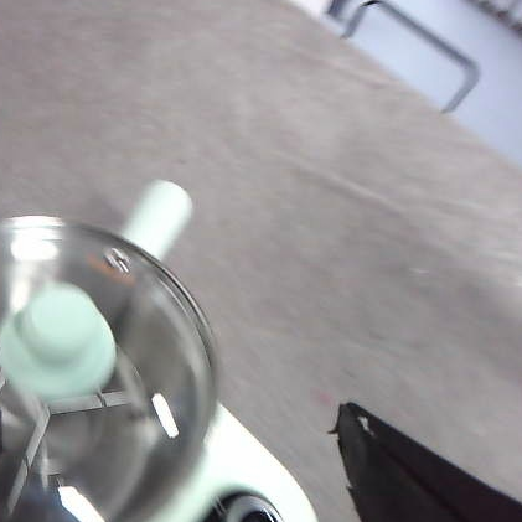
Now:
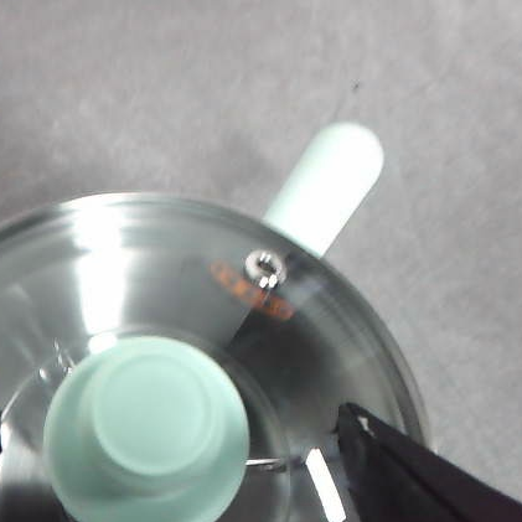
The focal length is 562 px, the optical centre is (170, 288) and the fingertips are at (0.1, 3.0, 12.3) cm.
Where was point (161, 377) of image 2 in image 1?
[68, 301]
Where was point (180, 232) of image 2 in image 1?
[69, 242]
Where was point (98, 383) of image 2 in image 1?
[33, 307]
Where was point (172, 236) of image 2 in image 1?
[65, 242]
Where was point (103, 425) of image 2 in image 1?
[39, 325]
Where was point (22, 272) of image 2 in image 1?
out of view
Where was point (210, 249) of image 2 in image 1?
[88, 252]
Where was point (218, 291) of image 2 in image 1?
[94, 276]
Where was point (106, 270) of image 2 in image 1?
[23, 264]
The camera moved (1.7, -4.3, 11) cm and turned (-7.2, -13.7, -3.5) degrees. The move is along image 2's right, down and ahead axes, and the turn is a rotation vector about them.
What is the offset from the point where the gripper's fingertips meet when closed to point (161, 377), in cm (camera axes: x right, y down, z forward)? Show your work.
Match in image 1: (68, 301)
Lens distortion: small
With the camera's turn undone = (68, 301) rotated by (7.2, 13.7, 3.5) degrees = (205, 228)
Shift in y = 228 - 377 = -149 px
Pixels from centre = 228 - 288 = -60 px
Depth = (focal length * move down - pixels from centre * move ahead) / shift = (562 * (-4.3) - (-60) * 11) / (-149) = (-2416.6 - (-660)) / (-149) = -1756.6 / (-149) = 11.8 cm
Right of the camera = (x - centre x) * depth / focal length = (161 - 170) * 11.8 / 562 = -0.2 cm
Down from the camera = (y - centre y) * depth / focal length = (377 - 288) * 11.8 / 562 = 1.9 cm
From the fingertips = (right, down, depth) - fingertips = (-0.2, 1.9, 11.8) - (0.1, 3.0, 12.3) = (-0.3, -1.1, -0.5) cm
Is that point where the fingertips would close? maybe
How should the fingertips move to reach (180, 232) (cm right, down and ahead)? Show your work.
Match in image 1: (69, 242)
Lens distortion: small
With the camera's turn undone = (69, 242) rotated by (7.2, 13.7, 3.5) degrees = (209, 169)
Shift in y = 169 - 232 = -63 px
Pixels from centre = 169 - 288 = -119 px
Depth = (focal length * move down - pixels from centre * move ahead) / shift = (562 * (-4.3) - (-119) * 11) / (-63) = (-2416.6 - (-1309)) / (-63) = -1107.6 / (-63) = 17.6 cm
Right of the camera = (x - centre x) * depth / focal length = (180 - 170) * 17.6 / 562 = 0.3 cm
Down from the camera = (y - centre y) * depth / focal length = (232 - 288) * 17.6 / 562 = -1.8 cm
From the fingertips = (right, down, depth) - fingertips = (0.3, -1.8, 17.6) - (0.1, 3.0, 12.3) = (0.2, -4.8, 5.3) cm
Is that point where the fingertips would close? no
